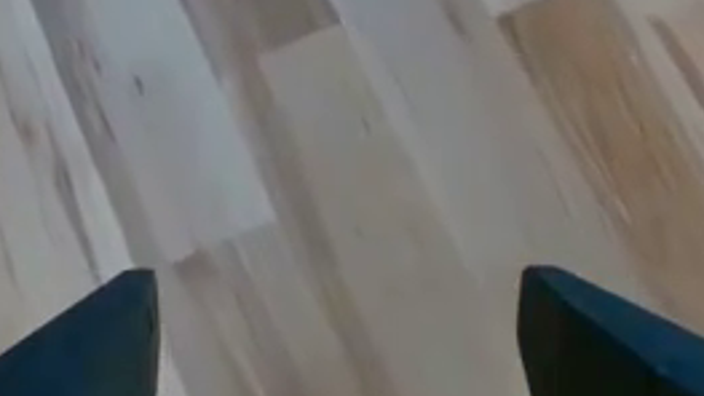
How far into the scene is pixel (282, 33), counting from the camera?
1) 0.08 metres
2) 0.50 metres
3) 0.15 metres
4) 0.27 metres
Answer:
4) 0.27 metres
Say whether pixel (204, 103) is located less than 0.5 metres from the camera that shot this.
1) No
2) Yes
Answer:
2) Yes
What depth would a depth sensor at the camera report for pixel (464, 295)?
1) 0.12 metres
2) 0.56 metres
3) 0.25 metres
4) 1.22 metres
Answer:
3) 0.25 metres
In this image, is pixel (592, 268) over 0.64 metres away from the camera?
1) No
2) Yes
Answer:
1) No
the camera and pixel (282, 373) more than 0.1 metres apart?
1) Yes
2) No
Answer:
1) Yes
